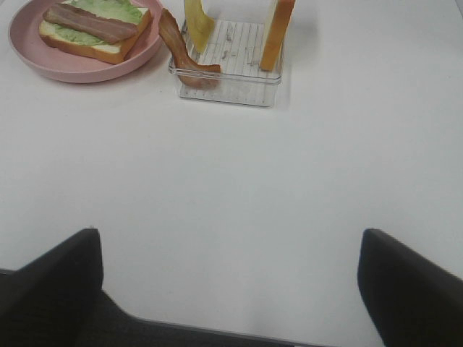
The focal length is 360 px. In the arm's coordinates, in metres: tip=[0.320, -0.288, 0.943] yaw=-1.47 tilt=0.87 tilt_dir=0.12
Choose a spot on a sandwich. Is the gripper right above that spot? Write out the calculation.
Sandwich: pixel (95, 30)
Spot straight below the gripper: (231, 320)
Error right in the image ~ -0.174 m
Error up in the image ~ 0.342 m
Image right, in the arm's axes = (cos(yaw), sin(yaw)) = (cos(-1.47), sin(-1.47)) = (0.101, -0.995)
Image up, in the arm's axes = (-sin(yaw), cos(yaw)) = (0.995, 0.101)
Move = error right * image right + error up * image up = -0.174 * (0.101, -0.995) + 0.342 * (0.995, 0.101) = (0.323, 0.208) m
New position = tip + move = (0.320, -0.288) + (0.323, 0.208) = (0.643, -0.080) m
Length of the move = sqrt(0.323**2 + 0.208**2) = 0.384 m
Lined up (within 0.02 m)? 0.384 >= 0.02, so no
